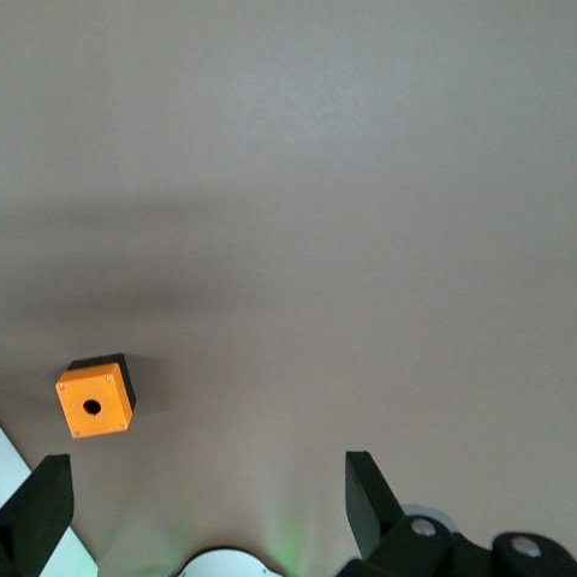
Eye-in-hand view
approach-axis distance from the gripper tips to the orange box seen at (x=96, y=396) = 38.9 cm
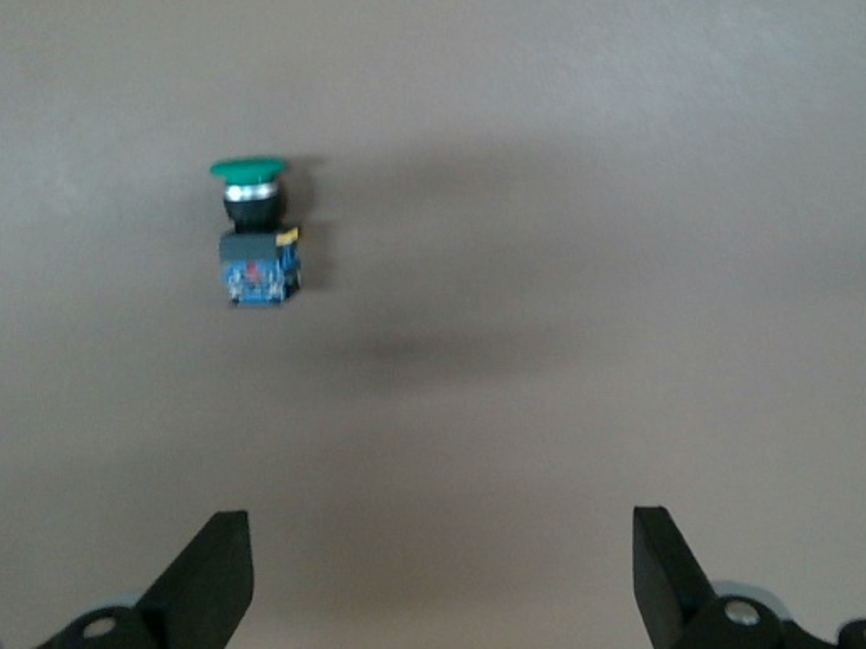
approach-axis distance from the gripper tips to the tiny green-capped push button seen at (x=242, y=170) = 19.2 cm
